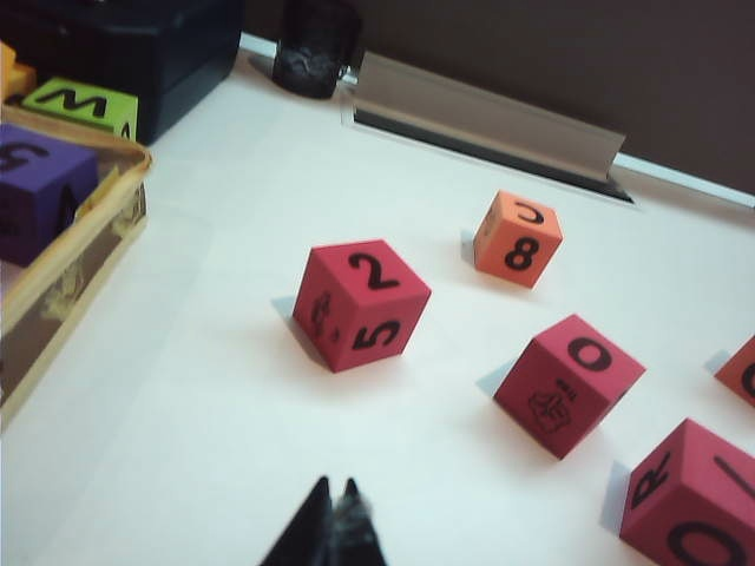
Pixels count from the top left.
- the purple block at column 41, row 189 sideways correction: 15.8 centimetres left
